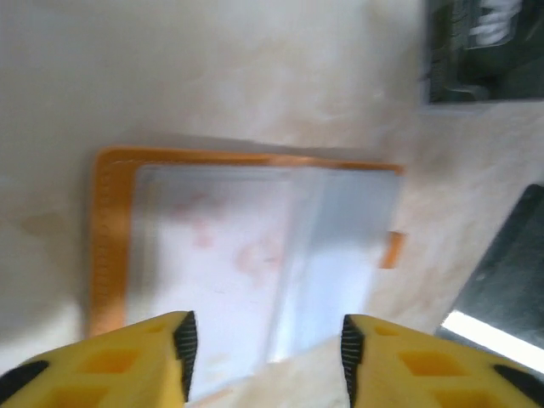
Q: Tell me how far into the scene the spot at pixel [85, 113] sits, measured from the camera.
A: Estimated at 8 centimetres.
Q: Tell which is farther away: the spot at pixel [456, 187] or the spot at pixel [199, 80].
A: Farther: the spot at pixel [456, 187]
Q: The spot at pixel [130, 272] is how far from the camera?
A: It's about 10 centimetres away.
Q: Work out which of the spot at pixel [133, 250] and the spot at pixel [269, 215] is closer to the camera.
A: The spot at pixel [133, 250] is closest.
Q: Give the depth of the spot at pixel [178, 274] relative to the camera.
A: Depth: 11 centimetres.
